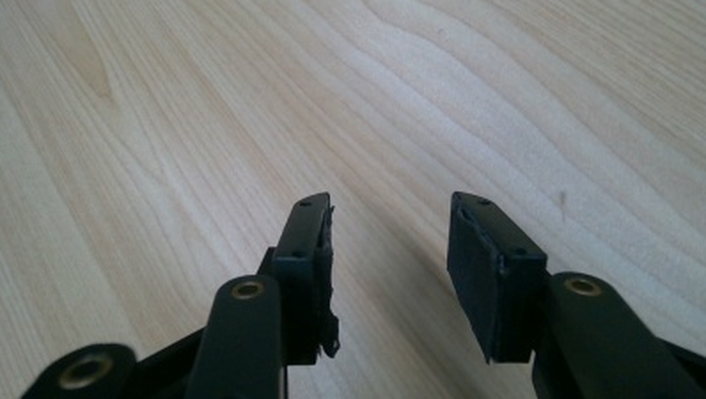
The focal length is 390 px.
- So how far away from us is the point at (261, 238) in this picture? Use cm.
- approx. 13.8cm
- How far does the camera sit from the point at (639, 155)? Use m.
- approx. 0.121m
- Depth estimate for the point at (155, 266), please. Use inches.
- approx. 5.6in
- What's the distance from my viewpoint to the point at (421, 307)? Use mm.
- approx. 122mm
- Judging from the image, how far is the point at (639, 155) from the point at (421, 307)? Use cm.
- approx. 8.5cm
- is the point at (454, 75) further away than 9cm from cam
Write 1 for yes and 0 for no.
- 1
